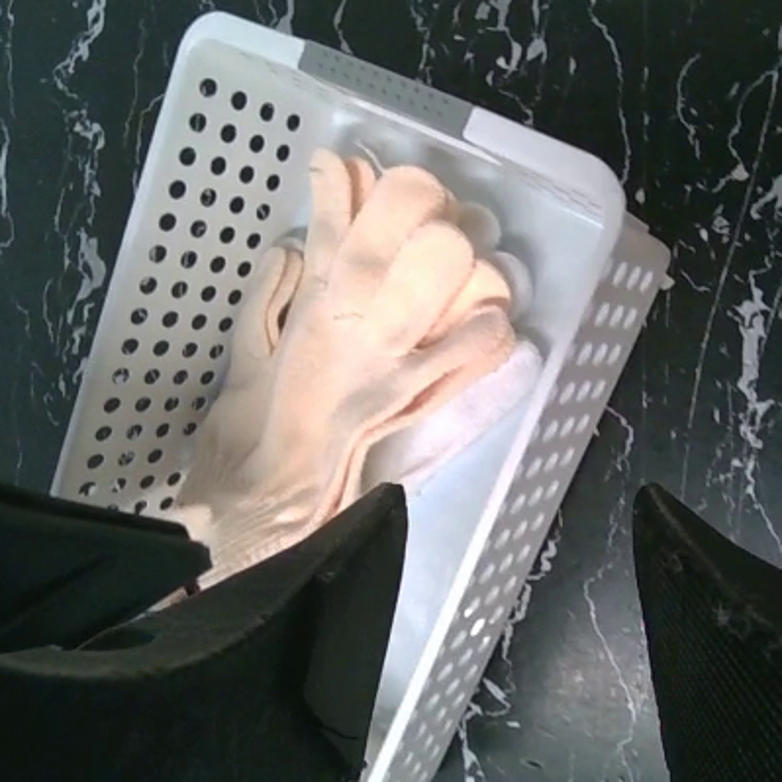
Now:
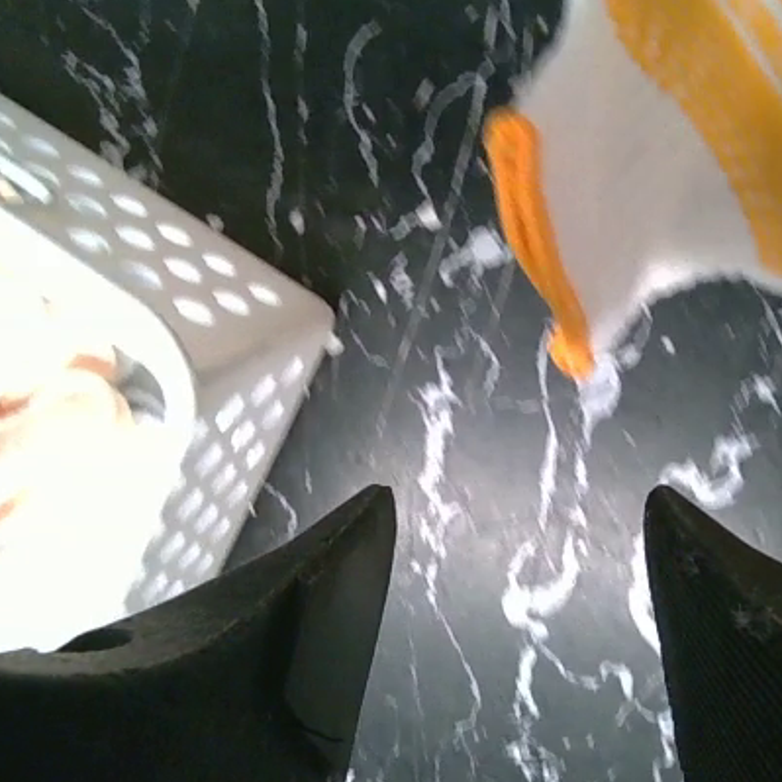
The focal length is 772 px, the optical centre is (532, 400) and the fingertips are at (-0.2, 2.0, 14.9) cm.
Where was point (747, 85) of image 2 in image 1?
out of view
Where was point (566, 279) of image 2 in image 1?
out of view
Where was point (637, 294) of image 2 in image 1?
out of view
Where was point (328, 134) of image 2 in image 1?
[664, 133]
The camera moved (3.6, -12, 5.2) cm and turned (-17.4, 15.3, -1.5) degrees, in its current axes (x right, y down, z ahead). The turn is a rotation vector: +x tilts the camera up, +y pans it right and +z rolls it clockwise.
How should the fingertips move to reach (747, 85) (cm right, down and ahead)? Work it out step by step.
Same point in image 1: out of view, so can't triangulate
Depth by eye ≈ 17.4 cm
Right of the camera = (x − centre x) × depth ÷ focal length = (747 − 532) × 17.4 ÷ 772 = 4.8 cm
Down from the camera = (y − centre y) × depth ÷ focal length = (85 − 400) × 17.4 ÷ 772 = -7.1 cm
From the fingertips = (right, down, depth) − fingertips = (4.8, -7.1, 17.4) − (-0.2, 2.0, 14.9) = (5.0, -9.1, 2.5) cm
Between the fingers? no
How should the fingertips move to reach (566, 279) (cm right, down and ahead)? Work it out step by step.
Same point in image 1: out of view, so can't triangulate
Depth by eye ≈ 16.7 cm
Right of the camera = (x − centre x) × depth ÷ focal length = (566 − 532) × 16.7 ÷ 772 = 0.7 cm
Down from the camera = (y − centre y) × depth ÷ focal length = (279 − 400) × 16.7 ÷ 772 = -2.6 cm
From the fingertips = (right, down, depth) − fingertips = (0.7, -2.6, 16.7) − (-0.2, 2.0, 14.9) = (0.9, -4.6, 1.8) cm
Between the fingers? no
